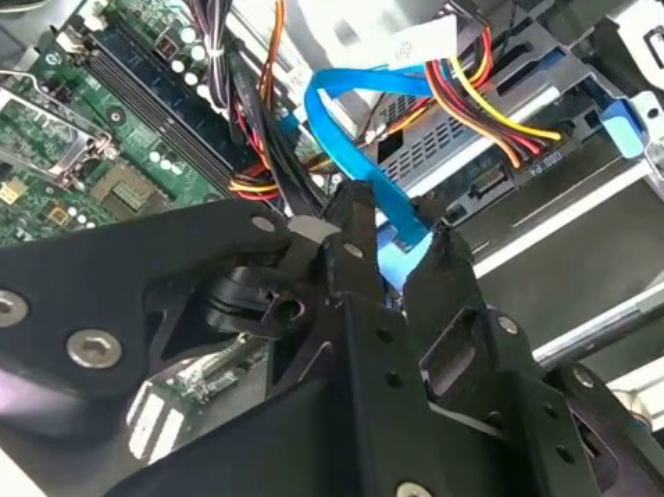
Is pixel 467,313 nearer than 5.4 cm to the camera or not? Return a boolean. false
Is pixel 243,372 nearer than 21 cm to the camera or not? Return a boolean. false
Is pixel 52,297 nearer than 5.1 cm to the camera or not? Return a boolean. false
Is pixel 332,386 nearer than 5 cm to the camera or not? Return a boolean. false
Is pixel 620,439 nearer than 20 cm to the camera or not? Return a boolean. true
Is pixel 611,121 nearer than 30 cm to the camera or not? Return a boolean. true
